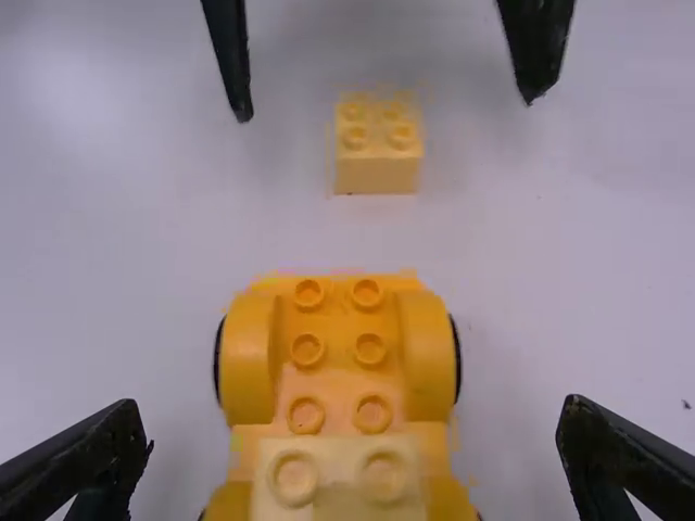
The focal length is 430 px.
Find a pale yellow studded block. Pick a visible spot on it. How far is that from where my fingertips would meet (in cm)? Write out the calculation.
Where the fingertips would meet: pixel (351, 421), depth ≈ 9.5 cm
Pale yellow studded block: pixel (380, 147), depth ≈ 15.4 cm
Ahead = object depth - fingertip depth = 15.4 - 9.5 = 5.9 cm
Right of the fingertips ≈ 1.1 cm
Down from the fingertips ≈ -7.8 cm
Total distance = √(ahead² + right² + down²) = √(5.9² + 1.1² + (-7.8)²) = 9.8 cm
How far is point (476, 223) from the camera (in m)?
0.16
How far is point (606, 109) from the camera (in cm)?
19.8
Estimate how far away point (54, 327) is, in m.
0.14
